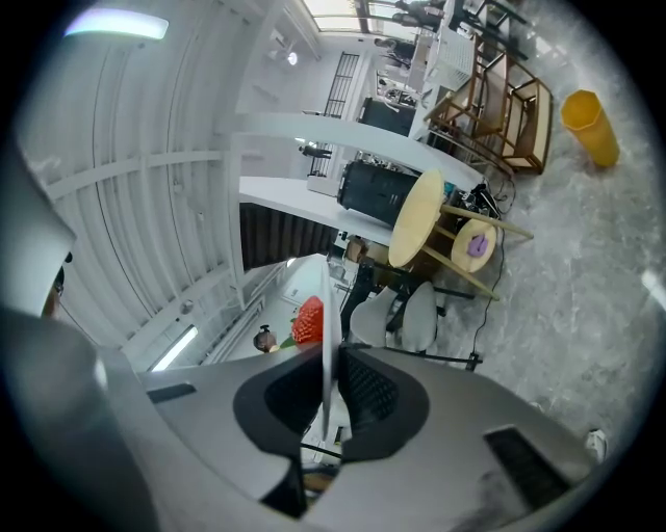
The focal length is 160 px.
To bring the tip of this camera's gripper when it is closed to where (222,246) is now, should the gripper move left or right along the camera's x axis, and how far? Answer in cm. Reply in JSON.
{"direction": "left", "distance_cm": 172.6}

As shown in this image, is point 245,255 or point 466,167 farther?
point 245,255

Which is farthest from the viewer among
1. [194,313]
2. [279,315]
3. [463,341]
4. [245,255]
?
[279,315]

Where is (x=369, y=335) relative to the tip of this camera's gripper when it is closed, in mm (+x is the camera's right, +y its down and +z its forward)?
(269, 483, 958)

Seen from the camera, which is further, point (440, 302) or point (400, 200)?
point (400, 200)

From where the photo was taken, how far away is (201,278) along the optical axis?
6.275 feet

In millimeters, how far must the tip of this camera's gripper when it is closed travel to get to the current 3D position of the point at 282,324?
3938

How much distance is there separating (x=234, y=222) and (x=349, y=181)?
1665 mm

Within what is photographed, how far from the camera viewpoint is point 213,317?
2396 mm

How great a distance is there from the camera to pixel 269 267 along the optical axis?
3662 millimetres

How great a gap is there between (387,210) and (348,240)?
3.065ft

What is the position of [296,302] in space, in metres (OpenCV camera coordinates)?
(-1.053, 1.136, 4.182)

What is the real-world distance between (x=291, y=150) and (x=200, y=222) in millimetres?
5117

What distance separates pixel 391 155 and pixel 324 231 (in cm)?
267.6

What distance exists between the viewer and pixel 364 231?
5.589ft

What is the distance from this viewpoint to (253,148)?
419.9 cm

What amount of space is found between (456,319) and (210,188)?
297.4 cm

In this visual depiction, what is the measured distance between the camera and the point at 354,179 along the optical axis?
158.2 cm

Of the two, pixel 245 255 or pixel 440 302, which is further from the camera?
pixel 245 255

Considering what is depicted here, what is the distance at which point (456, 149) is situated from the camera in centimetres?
110.1

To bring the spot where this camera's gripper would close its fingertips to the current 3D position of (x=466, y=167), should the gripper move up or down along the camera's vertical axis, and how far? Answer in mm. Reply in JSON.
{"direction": "up", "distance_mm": 849}

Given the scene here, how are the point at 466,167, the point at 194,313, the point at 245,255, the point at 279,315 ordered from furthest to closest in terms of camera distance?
the point at 279,315
the point at 245,255
the point at 194,313
the point at 466,167

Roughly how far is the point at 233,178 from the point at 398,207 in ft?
6.617

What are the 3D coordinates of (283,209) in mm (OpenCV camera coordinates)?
(-621, -650, 1818)

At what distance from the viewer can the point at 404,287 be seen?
1303 mm

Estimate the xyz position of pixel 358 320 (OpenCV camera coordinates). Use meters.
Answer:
(0.185, 0.445, 1.134)

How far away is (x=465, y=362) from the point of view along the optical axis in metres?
0.633
